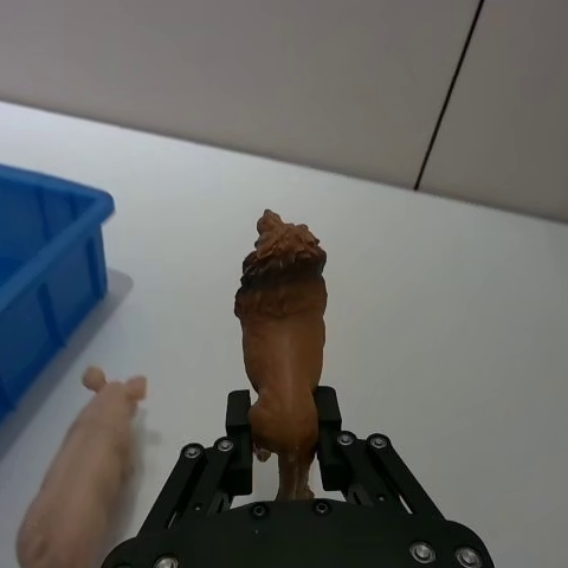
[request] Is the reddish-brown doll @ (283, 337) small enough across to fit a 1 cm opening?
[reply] no
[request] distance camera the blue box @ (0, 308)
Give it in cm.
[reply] roughly 21.2 cm
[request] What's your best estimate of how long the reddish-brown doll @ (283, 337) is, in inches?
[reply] roughly 3.2 in
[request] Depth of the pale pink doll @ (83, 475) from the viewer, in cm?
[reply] roughly 18.0 cm
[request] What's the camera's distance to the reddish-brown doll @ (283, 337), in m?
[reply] roughly 0.163 m
